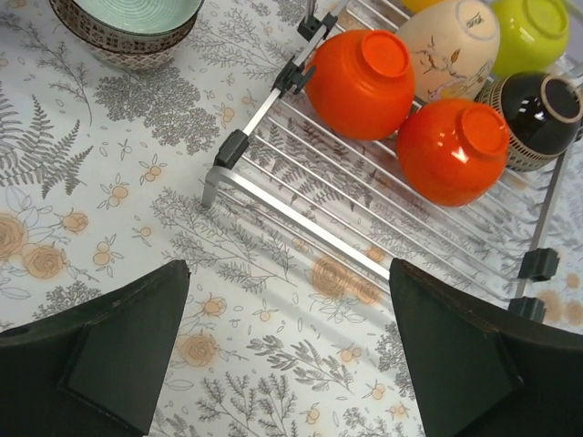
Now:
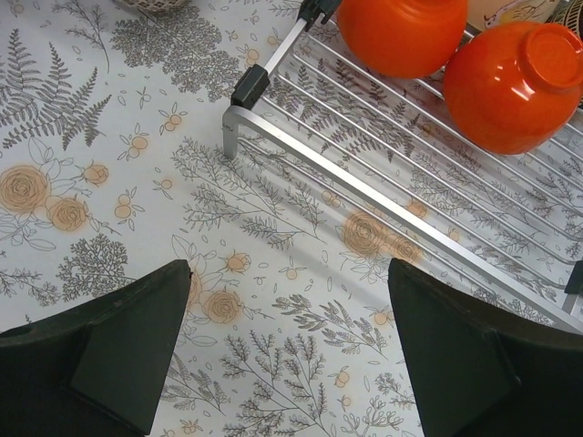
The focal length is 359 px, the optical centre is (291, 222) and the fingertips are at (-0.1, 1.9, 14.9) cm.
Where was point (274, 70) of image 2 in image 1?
[252, 132]
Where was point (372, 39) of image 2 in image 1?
[336, 108]
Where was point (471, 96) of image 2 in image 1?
[420, 156]
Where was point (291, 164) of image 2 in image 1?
[264, 213]
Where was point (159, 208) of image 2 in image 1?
[138, 255]
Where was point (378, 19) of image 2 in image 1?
[342, 92]
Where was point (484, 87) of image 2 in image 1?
[430, 149]
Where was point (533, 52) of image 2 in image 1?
[467, 125]
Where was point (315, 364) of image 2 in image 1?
[287, 402]
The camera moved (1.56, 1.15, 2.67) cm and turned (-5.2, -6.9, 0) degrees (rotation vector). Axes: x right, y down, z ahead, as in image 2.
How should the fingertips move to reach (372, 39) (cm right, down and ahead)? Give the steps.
In image 1: (336, 108)
Lens distortion: small
With the camera's turn undone = (336, 108) rotated by (5.2, 6.9, 0) degrees = (383, 68)
Shift in y = 68 - 39 = 29 px
Pixels from centre = 68 - 222 = -154 px
Depth = (focal length * move down - pixels from centre * move ahead) / shift = (359 * 1.15 - (-154) * 2.67) / 29 = (412.85 - (-411.18)) / 29 = 824.03 / 29 = 28.4 cm
Right of the camera = (x - centre x) * depth / focal length = (372 - 291) * 28.4 / 359 = 6.4 cm
Down from the camera = (y - centre y) * depth / focal length = (39 - 222) * 28.4 / 359 = -14.5 cm
From the fingertips = (right, down, depth) - fingertips = (6.4, -14.5, 28.4) - (-0.1, 1.9, 14.9) = (6.5, -16.4, 13.5) cm
Between the fingers? no
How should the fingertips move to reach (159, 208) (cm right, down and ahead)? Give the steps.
In image 1: (138, 255)
Lens distortion: small
With the camera's turn undone = (138, 255) rotated by (5.2, 6.9, 0) degrees = (187, 222)
Shift in x = 187 - 159 = 28 px
Pixels from centre = 187 - 291 = -104 px
Depth = (focal length * move right - pixels from centre * move ahead) / shift = (359 * 1.56 - (-104) * 2.67) / 28 = (560.04 - (-277.68)) / 28 = 837.72 / 28 = 29.9 cm
Right of the camera = (x - centre x) * depth / focal length = (159 - 291) * 29.9 / 359 = -11.0 cm
Down from the camera = (y - centre y) * depth / focal length = (208 - 222) * 29.9 / 359 = -1.2 cm
From the fingertips = (right, down, depth) - fingertips = (-11.0, -1.2, 29.9) - (-0.1, 1.9, 14.9) = (-10.9, -3.1, 15.0) cm
Between the fingers? no
